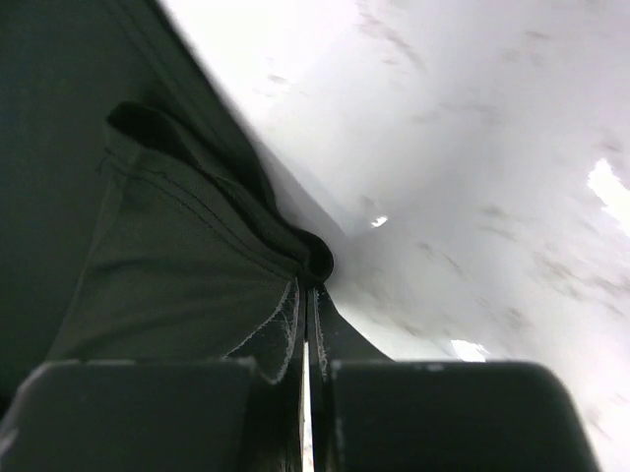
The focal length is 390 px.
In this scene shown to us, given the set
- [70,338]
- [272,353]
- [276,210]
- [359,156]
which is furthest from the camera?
[70,338]

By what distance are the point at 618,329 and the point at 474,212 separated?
0.050 metres

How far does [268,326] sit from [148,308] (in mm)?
121

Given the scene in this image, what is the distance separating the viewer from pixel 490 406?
3.2 cm

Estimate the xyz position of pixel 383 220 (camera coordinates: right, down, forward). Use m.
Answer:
(0.024, -0.005, 0.130)

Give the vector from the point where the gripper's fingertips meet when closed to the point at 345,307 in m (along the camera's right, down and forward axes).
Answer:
(0.014, 0.006, 0.000)

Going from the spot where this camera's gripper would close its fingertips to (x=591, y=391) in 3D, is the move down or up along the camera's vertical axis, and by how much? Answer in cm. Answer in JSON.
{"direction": "down", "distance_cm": 2.6}

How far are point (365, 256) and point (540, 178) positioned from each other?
2.34 inches

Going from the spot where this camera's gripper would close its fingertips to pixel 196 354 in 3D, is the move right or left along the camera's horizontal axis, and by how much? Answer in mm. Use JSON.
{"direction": "left", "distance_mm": 55}

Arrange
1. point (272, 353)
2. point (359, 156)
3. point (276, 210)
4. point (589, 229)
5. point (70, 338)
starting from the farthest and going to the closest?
point (70, 338), point (276, 210), point (359, 156), point (589, 229), point (272, 353)

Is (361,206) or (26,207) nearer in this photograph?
(361,206)

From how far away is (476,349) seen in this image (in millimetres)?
128

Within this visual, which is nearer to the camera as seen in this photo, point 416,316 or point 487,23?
point 487,23

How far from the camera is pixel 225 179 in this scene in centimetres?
15.2

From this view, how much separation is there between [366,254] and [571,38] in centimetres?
8.3

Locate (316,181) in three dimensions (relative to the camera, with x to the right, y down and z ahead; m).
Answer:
(0.001, -0.020, 0.138)

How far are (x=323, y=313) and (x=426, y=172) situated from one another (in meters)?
0.053

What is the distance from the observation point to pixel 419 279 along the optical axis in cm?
13.0

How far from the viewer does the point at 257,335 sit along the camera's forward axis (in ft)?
0.305

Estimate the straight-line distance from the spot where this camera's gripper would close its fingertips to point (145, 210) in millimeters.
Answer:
88

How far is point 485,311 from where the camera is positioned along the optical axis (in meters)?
0.123

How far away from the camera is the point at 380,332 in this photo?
0.475ft

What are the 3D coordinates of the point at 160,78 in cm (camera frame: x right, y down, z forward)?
(-6.2, -6.5, 15.7)

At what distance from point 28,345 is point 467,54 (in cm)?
33.9

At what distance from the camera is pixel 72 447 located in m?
0.030

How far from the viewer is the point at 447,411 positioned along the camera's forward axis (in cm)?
3.1
